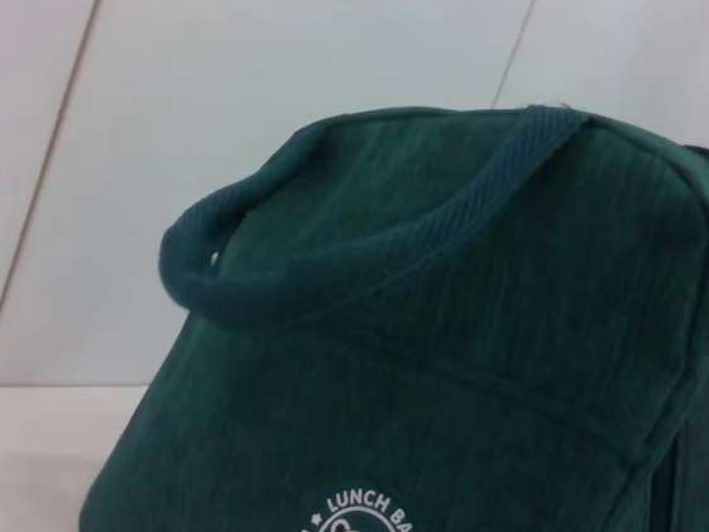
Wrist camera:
How far is the round white logo at x=357, y=528 from me, looking through this camera? Answer: 25.2 cm
How far is the surface at x=457, y=346 from me, looking through this camera? Answer: 25.0 cm
How far is the surface at x=99, y=280 from me, looking through this camera? Answer: 44.5 cm
